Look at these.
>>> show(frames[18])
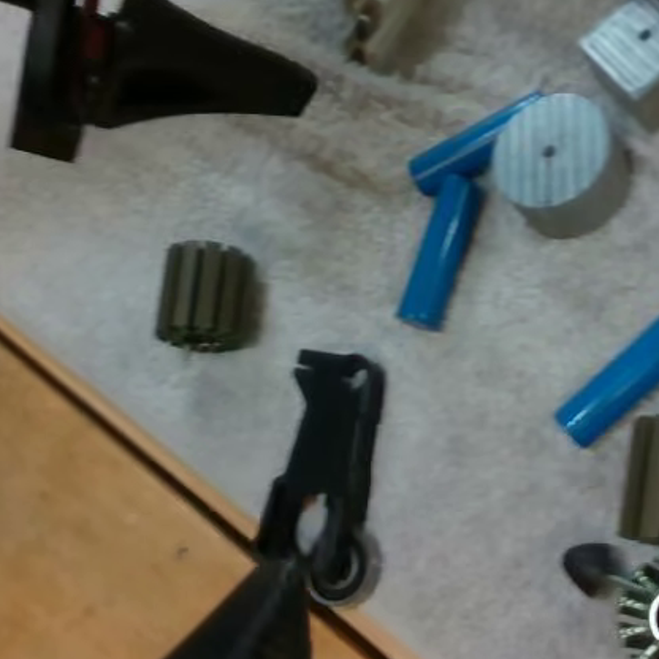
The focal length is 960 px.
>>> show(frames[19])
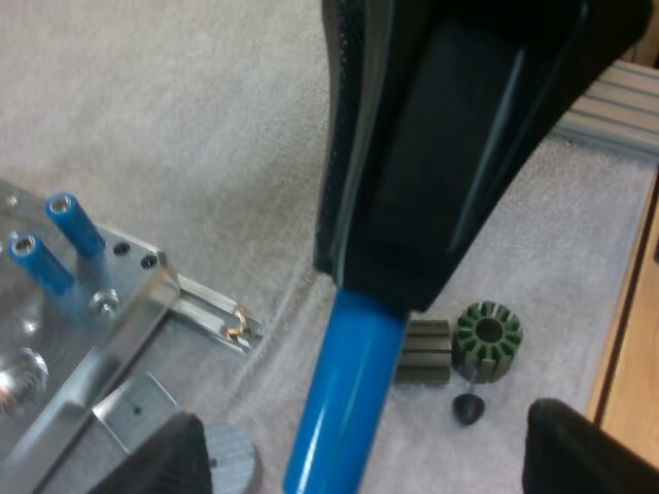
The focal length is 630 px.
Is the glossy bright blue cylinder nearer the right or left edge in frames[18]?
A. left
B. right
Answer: B
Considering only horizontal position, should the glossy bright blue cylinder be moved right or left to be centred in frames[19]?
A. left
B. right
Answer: B
